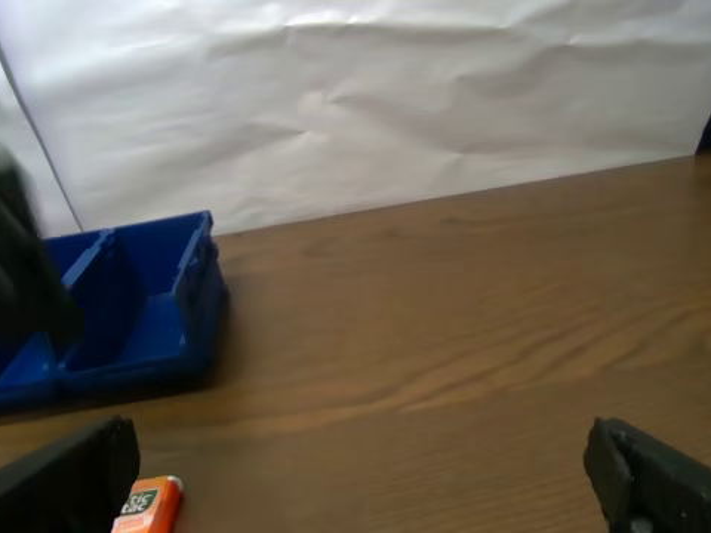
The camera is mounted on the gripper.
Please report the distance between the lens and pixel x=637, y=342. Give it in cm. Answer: ~34.6 cm.
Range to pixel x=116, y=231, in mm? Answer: ~462 mm.
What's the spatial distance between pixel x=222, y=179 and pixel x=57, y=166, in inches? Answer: ~7.1 in.
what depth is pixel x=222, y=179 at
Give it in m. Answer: ~0.571 m.
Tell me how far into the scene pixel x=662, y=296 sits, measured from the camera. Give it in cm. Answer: ~38.8 cm.
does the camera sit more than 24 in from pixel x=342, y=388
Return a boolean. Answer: False
